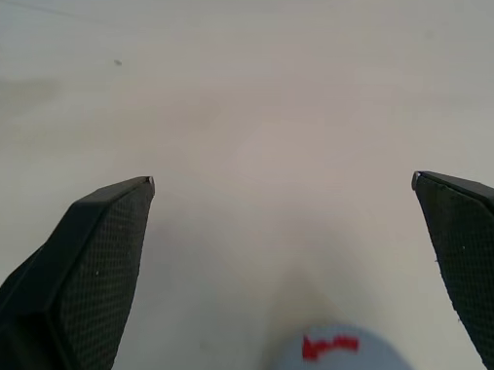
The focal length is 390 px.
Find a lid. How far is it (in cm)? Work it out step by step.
Location: (345, 359)
Endpoints: (274, 354), (400, 354)
Apparent size = 400 - 274 = 126 px
Real size ~ 4.3 cm
Depth = focal length * real size / apparent size = 390 * 4.3 / 126 = 13.3 cm
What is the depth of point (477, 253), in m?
0.075
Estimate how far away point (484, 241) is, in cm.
7.3
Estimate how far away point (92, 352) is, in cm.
6.5
